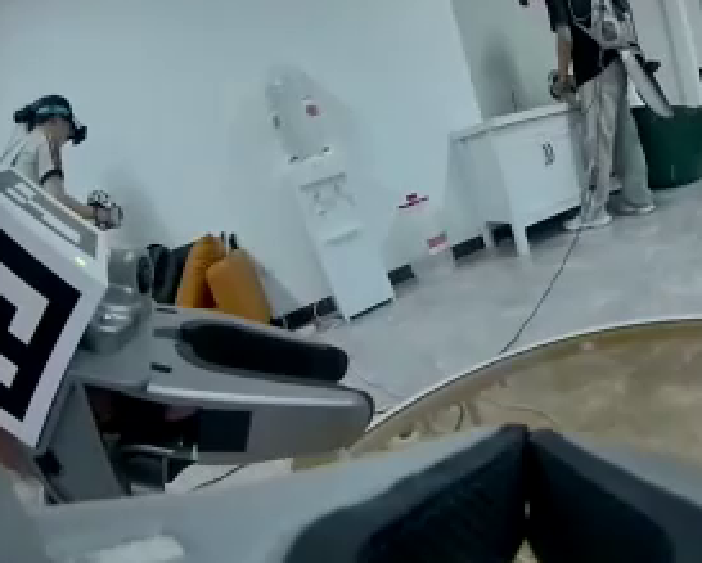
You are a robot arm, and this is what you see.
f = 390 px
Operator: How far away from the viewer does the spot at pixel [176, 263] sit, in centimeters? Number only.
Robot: 223.2
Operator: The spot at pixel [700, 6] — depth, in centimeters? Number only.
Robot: 244.0
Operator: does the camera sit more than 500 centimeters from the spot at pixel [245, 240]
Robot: no
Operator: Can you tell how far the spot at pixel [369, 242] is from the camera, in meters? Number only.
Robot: 2.181
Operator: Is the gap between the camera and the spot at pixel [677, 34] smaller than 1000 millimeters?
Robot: no
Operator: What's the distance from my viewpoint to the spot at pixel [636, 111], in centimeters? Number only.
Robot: 206.5
